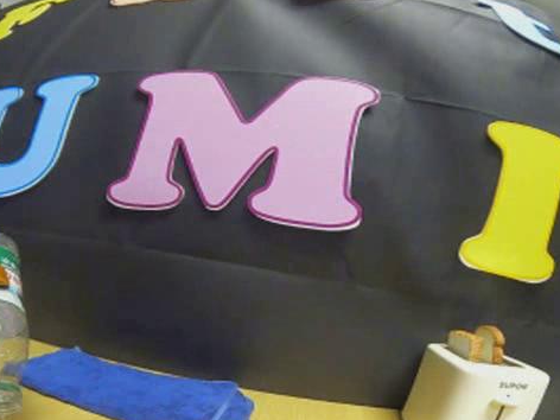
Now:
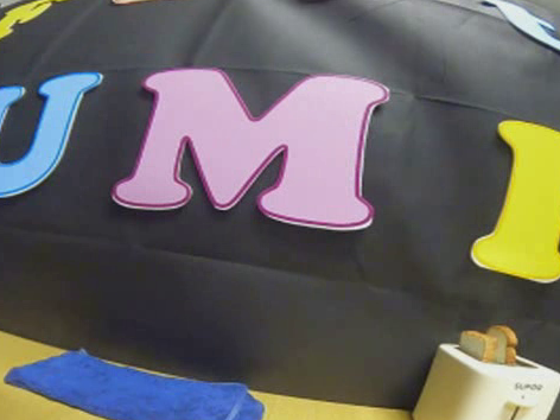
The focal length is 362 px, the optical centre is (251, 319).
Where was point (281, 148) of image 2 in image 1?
[272, 150]
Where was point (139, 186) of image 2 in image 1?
[133, 187]
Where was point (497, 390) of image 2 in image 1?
[483, 389]
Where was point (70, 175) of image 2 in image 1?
[66, 175]
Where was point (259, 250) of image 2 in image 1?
[249, 250]
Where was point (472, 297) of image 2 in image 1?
[461, 297]
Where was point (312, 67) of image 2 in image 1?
[304, 69]
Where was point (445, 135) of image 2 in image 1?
[435, 137]
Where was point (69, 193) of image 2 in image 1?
[65, 194]
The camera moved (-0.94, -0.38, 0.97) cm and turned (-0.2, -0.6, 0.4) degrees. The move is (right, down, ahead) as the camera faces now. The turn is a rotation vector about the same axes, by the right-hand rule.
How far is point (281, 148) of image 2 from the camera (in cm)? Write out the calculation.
Match in image 1: (272, 150)
Lens distortion: too large to triangulate
Depth ≈ 43.4 cm
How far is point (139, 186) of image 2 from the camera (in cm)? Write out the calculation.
Match in image 1: (133, 187)
Lens distortion: too large to triangulate
Depth ≈ 47.2 cm
